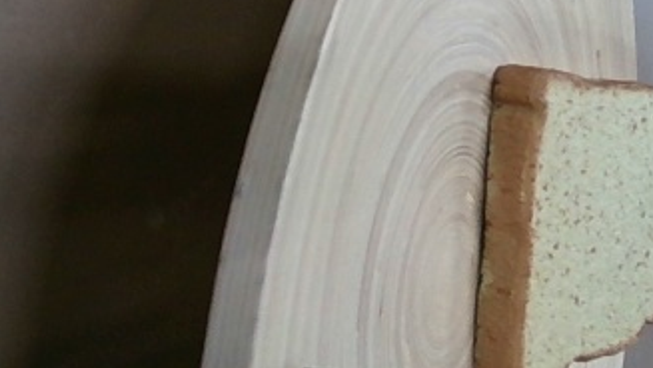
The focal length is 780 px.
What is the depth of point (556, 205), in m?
0.259
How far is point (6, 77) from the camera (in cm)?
13.0
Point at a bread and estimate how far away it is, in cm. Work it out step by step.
Location: (586, 155)
Edge pixels: (575, 359), (595, 80)
Apparent span = √((595 - 575)² + (359 - 80)²) = 280 px
True span ≈ 10.0 cm
Distance = focal length · true span / apparent span = 780 · 10.0 / 280 = 27.9 cm
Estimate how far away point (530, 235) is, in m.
0.249
